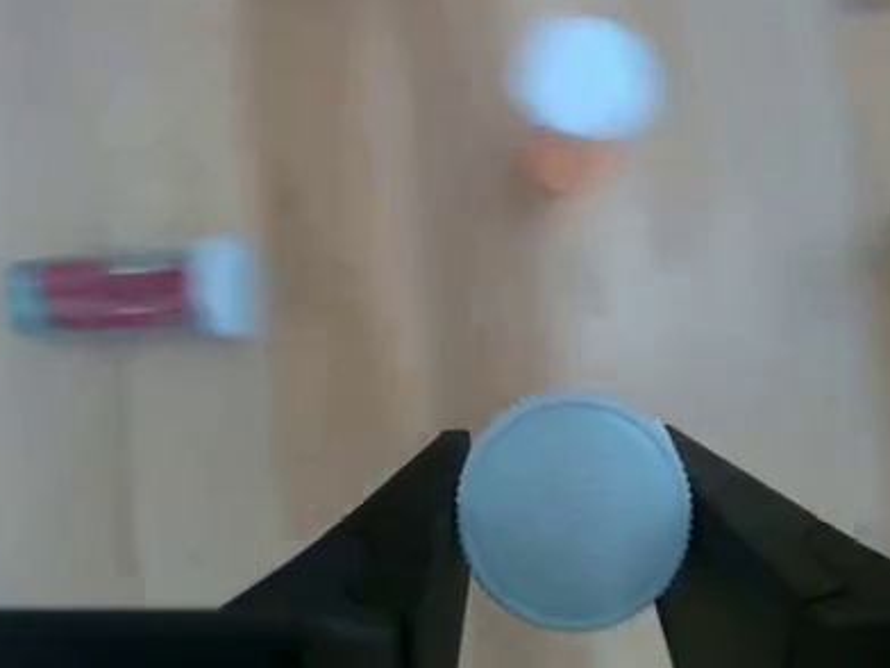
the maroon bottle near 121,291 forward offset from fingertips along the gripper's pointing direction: 3.8 inches
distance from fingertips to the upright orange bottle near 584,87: 3.3 inches
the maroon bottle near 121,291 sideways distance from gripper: Left by 4.3 inches
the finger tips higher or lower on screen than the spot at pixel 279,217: Lower
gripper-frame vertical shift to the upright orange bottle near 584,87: Up by 2.0 inches
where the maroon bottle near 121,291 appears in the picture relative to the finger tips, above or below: Above
